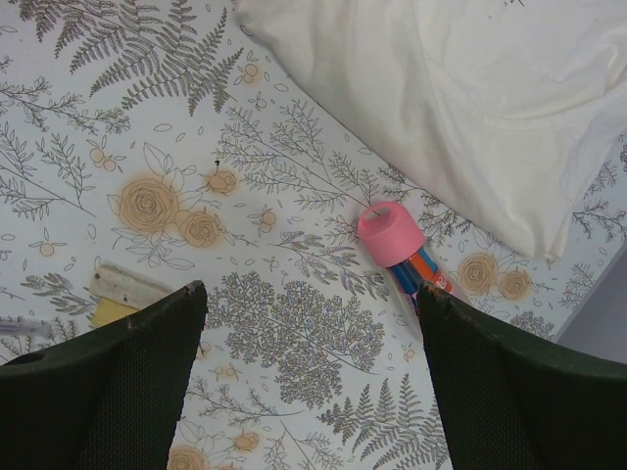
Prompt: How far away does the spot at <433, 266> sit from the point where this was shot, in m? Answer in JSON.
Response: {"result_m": 0.291}

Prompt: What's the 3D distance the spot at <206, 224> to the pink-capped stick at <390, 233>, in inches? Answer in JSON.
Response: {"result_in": 5.4}

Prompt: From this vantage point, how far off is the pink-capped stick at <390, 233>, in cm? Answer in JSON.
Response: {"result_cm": 27.5}

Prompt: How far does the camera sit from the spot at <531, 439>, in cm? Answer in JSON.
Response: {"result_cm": 7.1}

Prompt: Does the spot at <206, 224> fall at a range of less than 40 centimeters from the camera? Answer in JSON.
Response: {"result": true}

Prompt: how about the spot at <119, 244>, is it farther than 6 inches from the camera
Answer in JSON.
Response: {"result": true}

